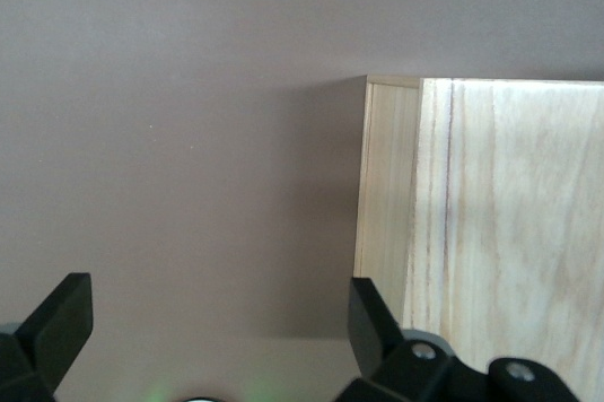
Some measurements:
How far should the end effector advance along its axis to be level with the wooden box at [482, 244]?
1. 11 cm
2. 17 cm
3. 7 cm
4. 27 cm
=> 4. 27 cm
Sideways move to line up with the wooden box at [482, 244], please.
1. 25 cm to the left
2. 25 cm to the right
=> 2. 25 cm to the right
